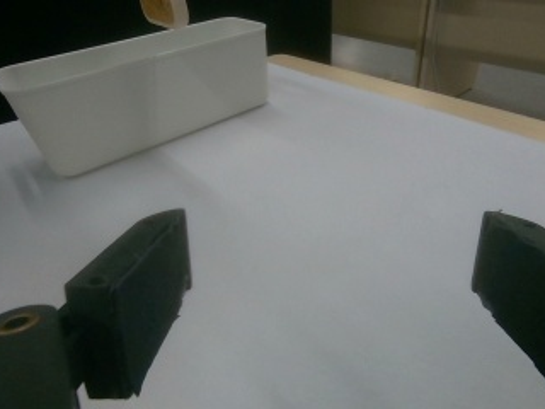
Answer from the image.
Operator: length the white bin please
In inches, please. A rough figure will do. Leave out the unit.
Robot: 10
